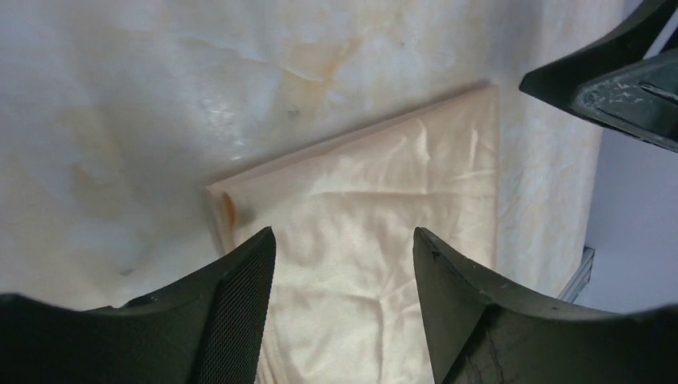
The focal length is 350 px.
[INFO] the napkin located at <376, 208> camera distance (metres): 0.228
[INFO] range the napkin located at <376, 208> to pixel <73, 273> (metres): 0.160
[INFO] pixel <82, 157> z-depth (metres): 0.120
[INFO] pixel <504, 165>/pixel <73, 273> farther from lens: pixel <504, 165>
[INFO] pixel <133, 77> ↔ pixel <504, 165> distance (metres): 0.317
